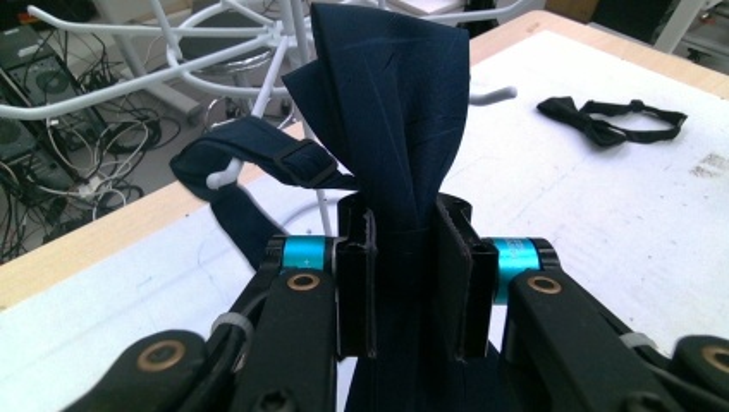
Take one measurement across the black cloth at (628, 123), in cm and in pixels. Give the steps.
Physical span ≈ 13.5 cm
Edge pixels: (557, 120), (679, 126)
Span in pixels = √((679 − 557)² + (126 − 120)²) = 122 px
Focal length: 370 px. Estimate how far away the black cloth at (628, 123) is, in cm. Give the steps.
Depth = focal length × physical span / span in pixels = 370 × 13.5 / 122 = 40.9 cm
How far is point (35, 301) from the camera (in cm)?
30.4
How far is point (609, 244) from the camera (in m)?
0.330
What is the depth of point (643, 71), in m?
0.510
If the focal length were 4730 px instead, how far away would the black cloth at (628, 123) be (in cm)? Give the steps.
Depth = focal length × physical span / span in pixels = 4730 × 13.5 / 122 = 523.4 cm
